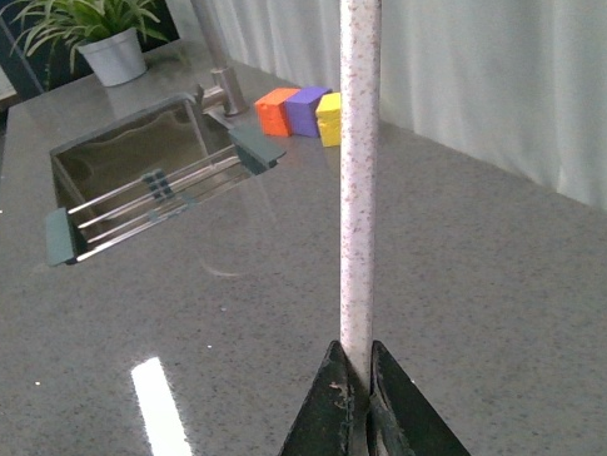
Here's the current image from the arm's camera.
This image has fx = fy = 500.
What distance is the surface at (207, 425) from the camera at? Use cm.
41.5 cm

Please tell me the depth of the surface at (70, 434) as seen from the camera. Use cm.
44.7 cm

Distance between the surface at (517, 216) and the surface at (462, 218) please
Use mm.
56 mm

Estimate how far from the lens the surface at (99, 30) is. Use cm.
138.7 cm

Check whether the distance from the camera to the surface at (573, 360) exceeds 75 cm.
no

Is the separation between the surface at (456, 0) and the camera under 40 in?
yes

